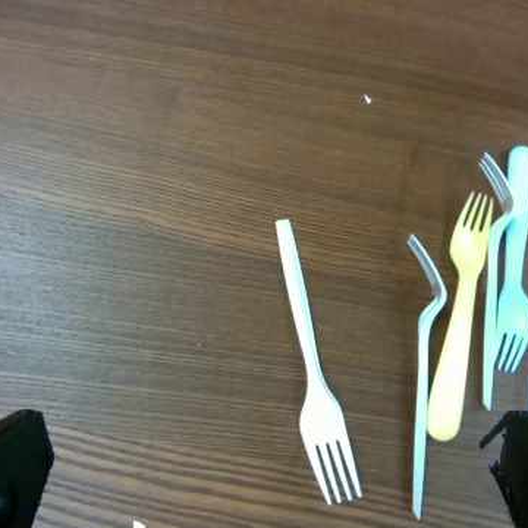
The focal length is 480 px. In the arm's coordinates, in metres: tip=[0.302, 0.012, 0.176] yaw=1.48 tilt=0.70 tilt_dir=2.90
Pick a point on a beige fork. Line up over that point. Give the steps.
Beige fork: at (471, 232)
Going straight down, the gripper lands at: (235, 397)
Offset right in the image ≈ 0.154 m
Offset up in the image ≈ 0.107 m
Image right, in the arm's axes = (cos(yaw), sin(yaw)) = (cos(1.48), sin(1.48)) = (0.091, 0.996)
Image up, in the arm's axes = (-sin(yaw), cos(yaw)) = (-0.996, 0.091)
Move = offset right × image right + offset up × image up = 0.154 × (0.091, 0.996) + 0.107 × (-0.996, 0.091) = (-0.093, 0.163) m
New position = tip + move = (0.302, 0.012) + (-0.093, 0.163) = (0.209, 0.175) m
Length of the move = √((-0.093)² + 0.163²) = 0.188 m
Lined up to begin with (within 0.02 m)? 0.188 ≥ 0.02, so no
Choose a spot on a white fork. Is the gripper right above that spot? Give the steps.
White fork: at (324, 433)
Going straight down, the gripper lands at: (235, 397)
Offset right in the image ≈ 0.053 m
Offset up in the image ≈ -0.019 m
Image right, in the arm's axes = (cos(yaw), sin(yaw)) = (cos(1.48), sin(1.48)) = (0.091, 0.996)
Image up, in the arm's axes = (-sin(yaw), cos(yaw)) = (-0.996, 0.091)
Move = offset right × image right + offset up × image up = 0.053 × (0.091, 0.996) + (-0.019) × (-0.996, 0.091) = (0.024, 0.051) m
New position = tip + move = (0.302, 0.012) + (0.024, 0.051) = (0.326, 0.063) m
Length of the move = √(0.024² + 0.051²) = 0.056 m
Lined up (within 0.02 m)? 0.056 ≥ 0.02, so no
